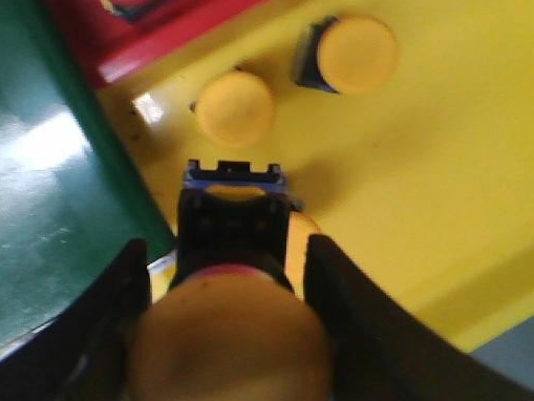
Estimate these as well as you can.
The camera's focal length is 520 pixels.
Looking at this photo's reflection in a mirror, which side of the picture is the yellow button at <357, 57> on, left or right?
left
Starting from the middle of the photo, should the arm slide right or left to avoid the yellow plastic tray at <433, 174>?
left
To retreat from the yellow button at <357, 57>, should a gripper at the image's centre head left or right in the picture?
left
